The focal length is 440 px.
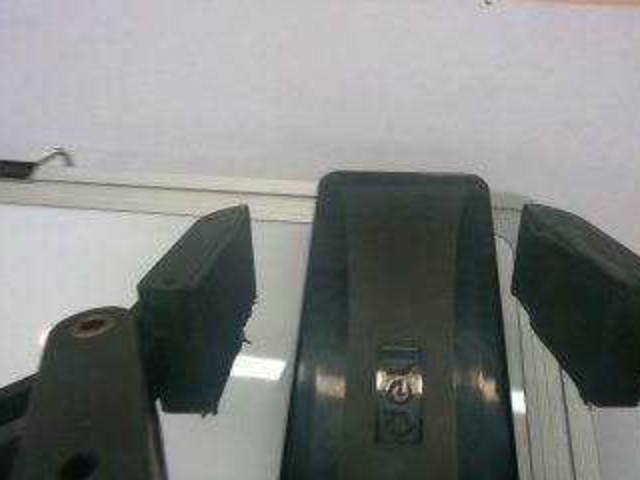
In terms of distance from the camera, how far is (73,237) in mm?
166

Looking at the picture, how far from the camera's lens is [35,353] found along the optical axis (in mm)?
147

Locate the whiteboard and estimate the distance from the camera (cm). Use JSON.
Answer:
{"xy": [51, 271], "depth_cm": 16.1}

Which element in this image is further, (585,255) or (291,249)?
(291,249)

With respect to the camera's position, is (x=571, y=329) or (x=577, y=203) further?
(x=577, y=203)

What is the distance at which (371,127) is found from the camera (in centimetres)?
19.1

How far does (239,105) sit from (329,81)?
4.4 cm

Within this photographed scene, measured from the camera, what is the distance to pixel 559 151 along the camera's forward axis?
177 mm

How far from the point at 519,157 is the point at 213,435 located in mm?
154

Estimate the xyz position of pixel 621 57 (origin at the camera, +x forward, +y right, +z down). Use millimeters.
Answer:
(203, 149, -91)

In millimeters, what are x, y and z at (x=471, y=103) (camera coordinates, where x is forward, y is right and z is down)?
(195, 70, -63)

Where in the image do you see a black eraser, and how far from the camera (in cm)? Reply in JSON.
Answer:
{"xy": [401, 399], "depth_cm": 9.8}

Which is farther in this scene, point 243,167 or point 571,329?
point 243,167

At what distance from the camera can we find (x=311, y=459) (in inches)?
3.73

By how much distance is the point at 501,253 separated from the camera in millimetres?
144

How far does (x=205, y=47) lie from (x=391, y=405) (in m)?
0.205

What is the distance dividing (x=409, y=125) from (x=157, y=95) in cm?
12.1

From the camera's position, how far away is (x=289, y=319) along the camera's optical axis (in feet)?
0.469

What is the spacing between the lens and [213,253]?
80 millimetres
